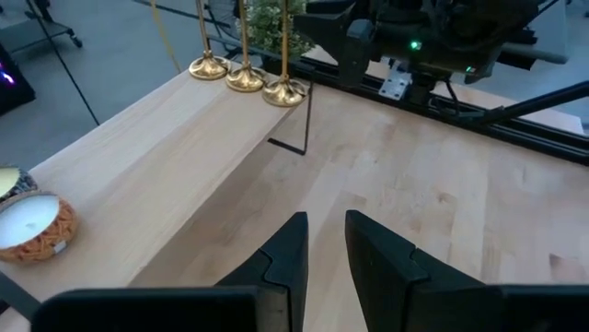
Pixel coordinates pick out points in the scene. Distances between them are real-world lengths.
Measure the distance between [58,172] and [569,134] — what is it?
34.90 inches

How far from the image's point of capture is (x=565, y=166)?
0.581 meters

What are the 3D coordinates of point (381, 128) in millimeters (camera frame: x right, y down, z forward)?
(180, -86, 636)

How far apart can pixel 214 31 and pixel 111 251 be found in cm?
278.9

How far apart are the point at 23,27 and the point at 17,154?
147.0 cm

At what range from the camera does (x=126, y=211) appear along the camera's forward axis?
29.9cm

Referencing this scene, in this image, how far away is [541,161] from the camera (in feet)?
1.926

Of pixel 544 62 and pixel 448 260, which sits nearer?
pixel 448 260

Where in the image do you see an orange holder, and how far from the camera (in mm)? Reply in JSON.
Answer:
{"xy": [33, 230], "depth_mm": 241}

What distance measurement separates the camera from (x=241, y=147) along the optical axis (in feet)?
1.213

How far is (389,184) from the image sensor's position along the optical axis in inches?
20.94

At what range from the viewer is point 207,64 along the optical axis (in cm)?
47.3

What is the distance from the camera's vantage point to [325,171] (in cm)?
54.8

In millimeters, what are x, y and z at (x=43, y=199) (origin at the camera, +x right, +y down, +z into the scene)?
(-226, 27, 263)

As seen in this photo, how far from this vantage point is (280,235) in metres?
0.083

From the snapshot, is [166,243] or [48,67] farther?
[48,67]

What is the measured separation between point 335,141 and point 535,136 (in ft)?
1.393

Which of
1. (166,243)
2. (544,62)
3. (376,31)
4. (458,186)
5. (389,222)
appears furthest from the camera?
(544,62)
